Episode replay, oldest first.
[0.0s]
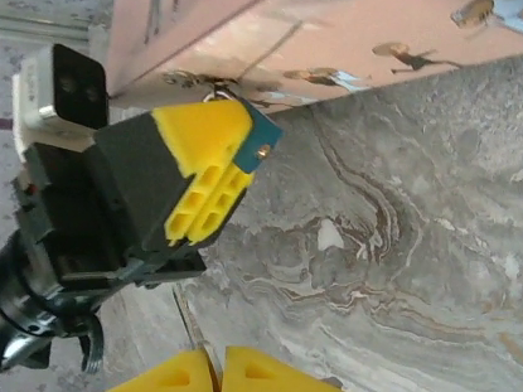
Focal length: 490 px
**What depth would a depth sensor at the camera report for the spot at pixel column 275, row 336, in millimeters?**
Roughly 328 mm.

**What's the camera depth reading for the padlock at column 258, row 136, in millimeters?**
About 211 mm from the camera.

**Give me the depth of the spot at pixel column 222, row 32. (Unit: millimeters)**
The camera is 162 mm from the spot at pixel column 222, row 32.

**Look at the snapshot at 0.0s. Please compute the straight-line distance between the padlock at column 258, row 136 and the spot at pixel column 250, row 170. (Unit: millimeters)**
They're about 16 mm apart.

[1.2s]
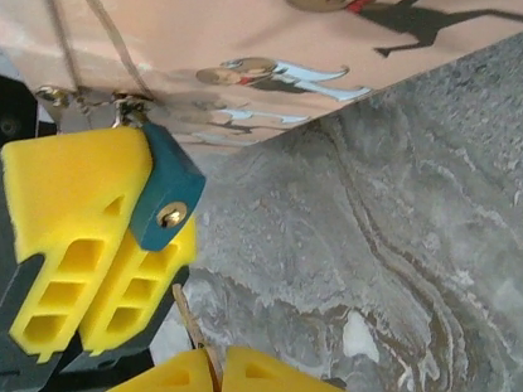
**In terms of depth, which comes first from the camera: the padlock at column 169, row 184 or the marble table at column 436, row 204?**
The padlock is nearer the lens.

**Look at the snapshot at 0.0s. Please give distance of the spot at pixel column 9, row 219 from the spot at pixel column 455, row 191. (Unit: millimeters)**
roughly 704 mm

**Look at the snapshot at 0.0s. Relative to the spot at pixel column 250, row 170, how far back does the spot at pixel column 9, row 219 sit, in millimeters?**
Estimated 518 mm.

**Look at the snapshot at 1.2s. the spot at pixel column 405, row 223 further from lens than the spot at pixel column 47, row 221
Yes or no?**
yes

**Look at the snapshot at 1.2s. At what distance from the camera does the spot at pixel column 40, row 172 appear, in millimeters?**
I'd estimate 118 mm.

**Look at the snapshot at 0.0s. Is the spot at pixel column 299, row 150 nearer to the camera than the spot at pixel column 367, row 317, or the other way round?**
Looks like the spot at pixel column 367, row 317.

